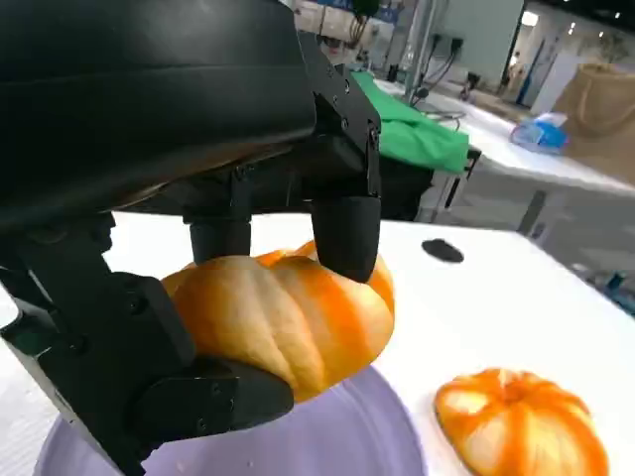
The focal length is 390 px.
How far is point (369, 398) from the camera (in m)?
0.26
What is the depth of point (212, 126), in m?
0.07
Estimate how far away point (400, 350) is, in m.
0.33
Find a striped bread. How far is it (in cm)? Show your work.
Pixel: (522, 426)
Opposite edges: (439, 421), (592, 421)
Span in pixels = 592 - 439 = 153 px
Actual span ≈ 9.2 cm
Depth = focal length * actual span / span in pixels = 390 * 9.2 / 153 = 23.5 cm
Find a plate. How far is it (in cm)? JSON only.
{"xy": [298, 445], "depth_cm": 23.5}
